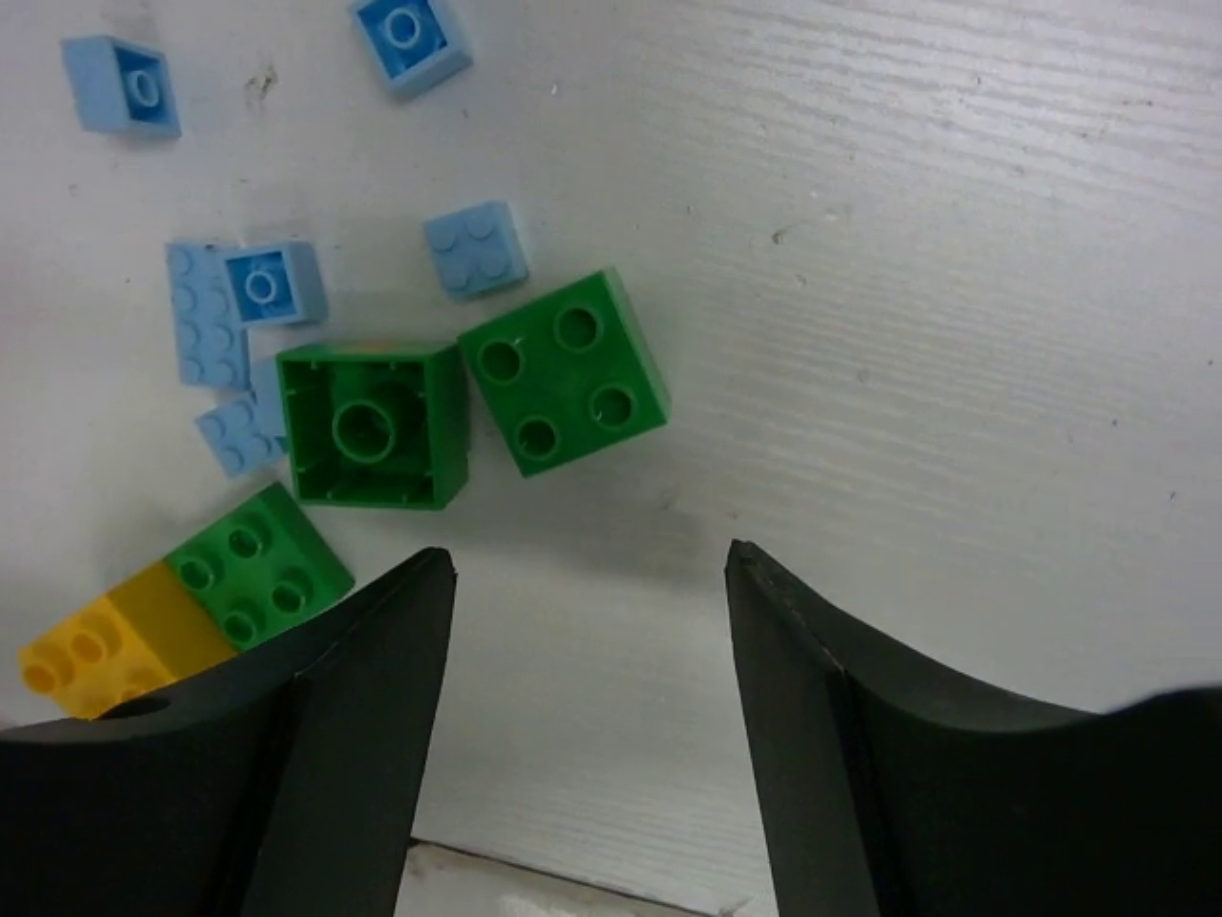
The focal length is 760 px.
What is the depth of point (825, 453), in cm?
16.2
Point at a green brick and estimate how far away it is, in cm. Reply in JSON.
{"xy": [260, 568], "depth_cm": 17.5}
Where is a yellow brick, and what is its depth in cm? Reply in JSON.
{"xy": [142, 639], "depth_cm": 16.3}
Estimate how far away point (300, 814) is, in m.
0.080
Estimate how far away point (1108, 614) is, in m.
0.166
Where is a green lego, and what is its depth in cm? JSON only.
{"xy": [566, 371], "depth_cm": 14.2}
